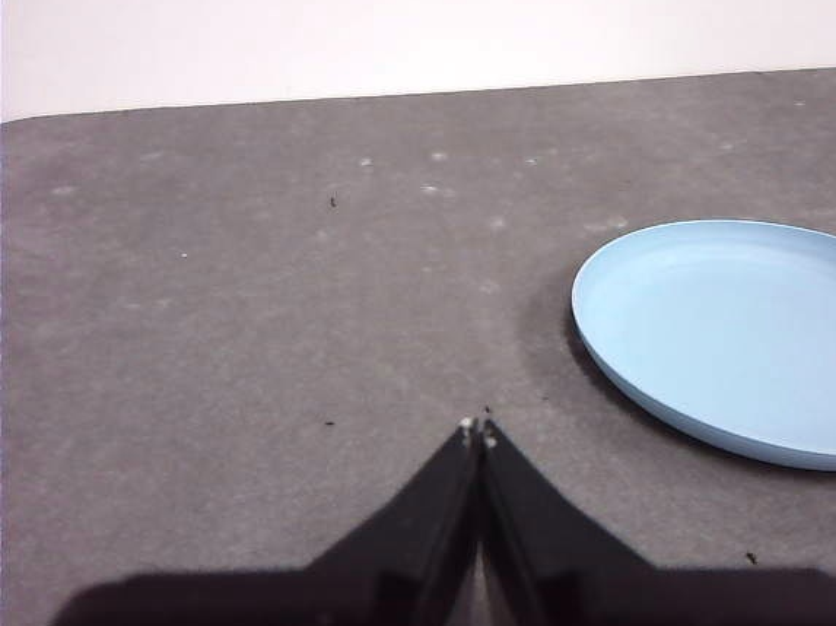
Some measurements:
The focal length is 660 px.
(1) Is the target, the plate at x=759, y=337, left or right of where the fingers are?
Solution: Right.
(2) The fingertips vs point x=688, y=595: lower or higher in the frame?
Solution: Higher.
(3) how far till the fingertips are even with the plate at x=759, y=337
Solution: 209 millimetres.
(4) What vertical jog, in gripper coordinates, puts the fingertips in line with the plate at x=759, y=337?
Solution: Down by 66 millimetres.
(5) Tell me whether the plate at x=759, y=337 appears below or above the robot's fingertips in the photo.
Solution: Above.
